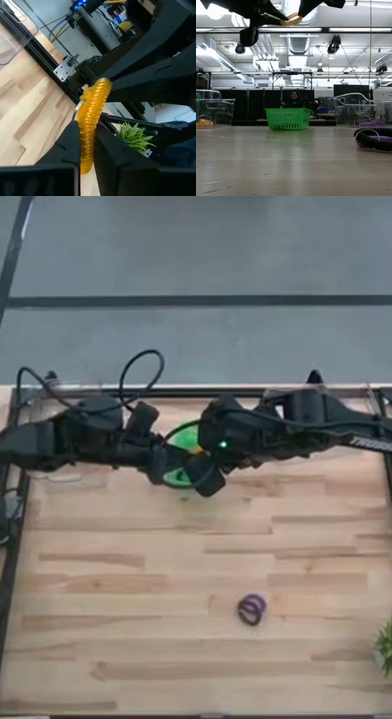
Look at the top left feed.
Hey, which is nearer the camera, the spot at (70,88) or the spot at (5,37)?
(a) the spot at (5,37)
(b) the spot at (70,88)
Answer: a
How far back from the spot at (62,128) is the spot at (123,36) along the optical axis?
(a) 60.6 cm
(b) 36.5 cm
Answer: a
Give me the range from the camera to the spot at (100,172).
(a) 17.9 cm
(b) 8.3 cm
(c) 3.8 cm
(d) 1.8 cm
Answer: b
